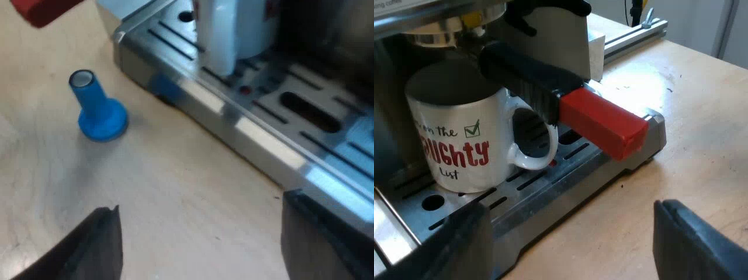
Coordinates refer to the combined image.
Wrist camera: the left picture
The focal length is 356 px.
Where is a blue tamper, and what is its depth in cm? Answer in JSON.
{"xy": [96, 108], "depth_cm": 34.2}
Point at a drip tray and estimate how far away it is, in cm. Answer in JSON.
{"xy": [262, 146], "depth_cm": 29.1}
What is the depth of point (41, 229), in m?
0.32
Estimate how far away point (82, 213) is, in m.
0.33
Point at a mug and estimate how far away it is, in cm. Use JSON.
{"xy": [231, 29], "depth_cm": 26.0}
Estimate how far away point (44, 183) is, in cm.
34.9
